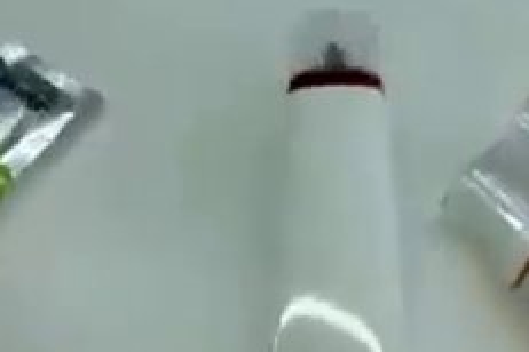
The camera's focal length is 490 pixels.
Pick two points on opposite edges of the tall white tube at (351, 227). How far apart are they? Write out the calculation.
Real size ≈ 3.4 cm
Edge pixels: (285, 223), (397, 231)
Apparent size = √((397 - 285)² + (231 - 223)²) = 112 px
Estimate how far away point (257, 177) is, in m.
0.20
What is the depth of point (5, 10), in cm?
31.0
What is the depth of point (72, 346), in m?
0.15
